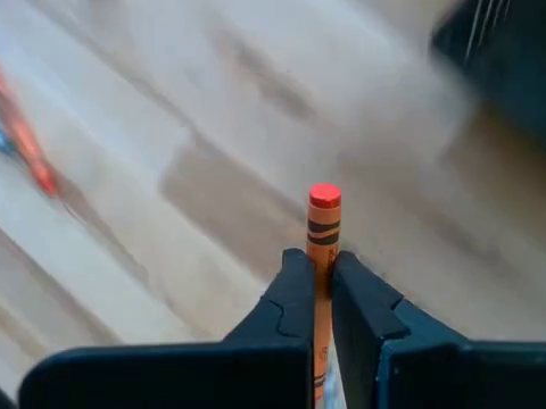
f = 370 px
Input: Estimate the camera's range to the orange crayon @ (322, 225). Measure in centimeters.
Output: Approx. 9.4 centimeters
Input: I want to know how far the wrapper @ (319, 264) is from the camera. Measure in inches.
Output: Approx. 3.8 inches
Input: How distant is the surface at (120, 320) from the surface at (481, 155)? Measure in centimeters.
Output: Approx. 21.3 centimeters
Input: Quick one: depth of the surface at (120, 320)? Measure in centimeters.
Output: Approx. 22.1 centimeters
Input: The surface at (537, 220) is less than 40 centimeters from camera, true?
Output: Yes
